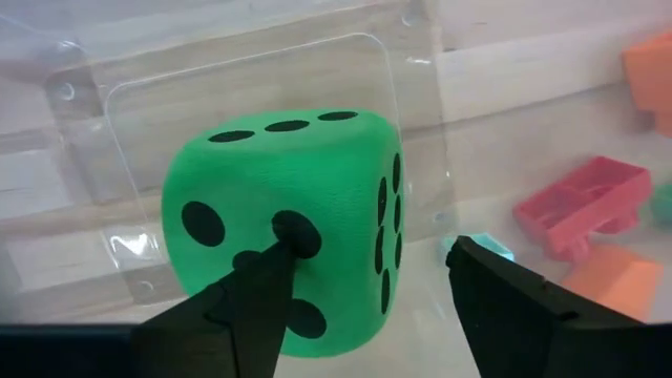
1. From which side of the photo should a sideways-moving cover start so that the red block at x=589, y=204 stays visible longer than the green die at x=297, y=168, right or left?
left
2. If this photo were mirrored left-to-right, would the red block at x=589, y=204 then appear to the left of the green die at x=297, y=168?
yes
